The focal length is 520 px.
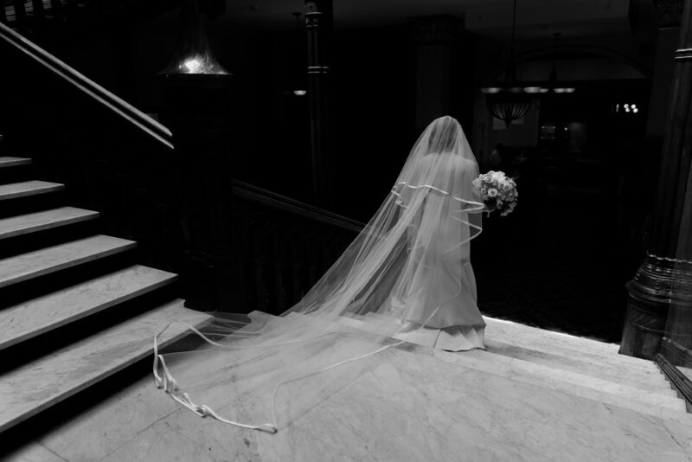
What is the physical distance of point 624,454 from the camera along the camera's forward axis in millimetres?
1918

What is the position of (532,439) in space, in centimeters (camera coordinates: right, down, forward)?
(72, 81, 201)

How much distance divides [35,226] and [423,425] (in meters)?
2.31

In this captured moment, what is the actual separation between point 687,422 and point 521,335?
6.79 feet

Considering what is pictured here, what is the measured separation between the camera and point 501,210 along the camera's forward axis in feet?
12.0

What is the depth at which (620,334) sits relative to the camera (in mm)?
5105

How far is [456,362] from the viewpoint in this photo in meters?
2.75

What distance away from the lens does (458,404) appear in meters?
2.26

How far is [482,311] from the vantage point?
5789 mm

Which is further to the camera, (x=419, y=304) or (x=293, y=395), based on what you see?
(x=419, y=304)

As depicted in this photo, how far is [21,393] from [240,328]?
108 cm

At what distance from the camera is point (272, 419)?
214 cm

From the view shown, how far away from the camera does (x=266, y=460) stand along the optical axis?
1915mm

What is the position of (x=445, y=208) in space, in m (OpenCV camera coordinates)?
(0.67, -0.15, 3.50)

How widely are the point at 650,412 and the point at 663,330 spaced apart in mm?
1263

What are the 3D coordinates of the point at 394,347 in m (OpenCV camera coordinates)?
(0.26, 0.64, 2.84)

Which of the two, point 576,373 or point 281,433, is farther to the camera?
point 576,373

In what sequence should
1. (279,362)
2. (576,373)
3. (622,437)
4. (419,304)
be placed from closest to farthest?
(622,437) < (279,362) < (576,373) < (419,304)

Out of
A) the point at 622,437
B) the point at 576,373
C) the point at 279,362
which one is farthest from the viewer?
the point at 576,373

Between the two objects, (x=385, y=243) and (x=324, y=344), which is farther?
(x=385, y=243)

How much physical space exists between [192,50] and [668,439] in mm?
2724

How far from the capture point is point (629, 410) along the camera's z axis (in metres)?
2.20

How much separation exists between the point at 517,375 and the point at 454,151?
1487 mm
